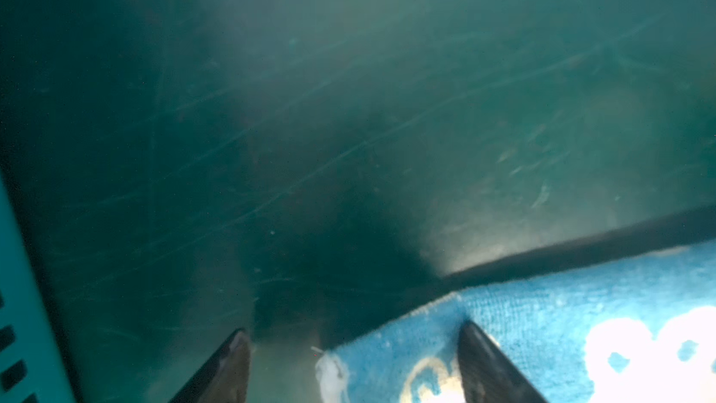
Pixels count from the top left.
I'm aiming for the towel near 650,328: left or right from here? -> Right
